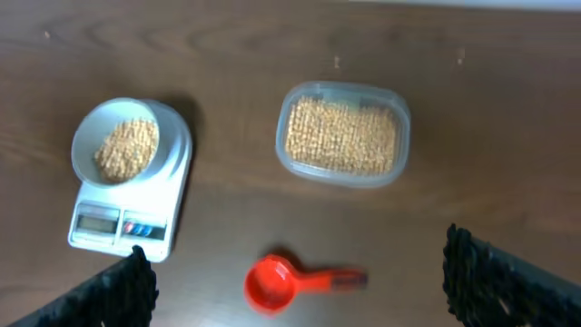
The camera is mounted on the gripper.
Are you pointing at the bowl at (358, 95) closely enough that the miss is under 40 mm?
No
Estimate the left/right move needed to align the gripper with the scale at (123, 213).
Left: 235 mm
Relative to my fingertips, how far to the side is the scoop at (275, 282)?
Left: 17 mm
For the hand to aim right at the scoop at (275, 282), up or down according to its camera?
Down
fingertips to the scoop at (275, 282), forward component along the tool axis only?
206 mm
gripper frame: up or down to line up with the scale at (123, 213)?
Down
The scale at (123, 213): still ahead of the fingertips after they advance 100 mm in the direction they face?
Yes
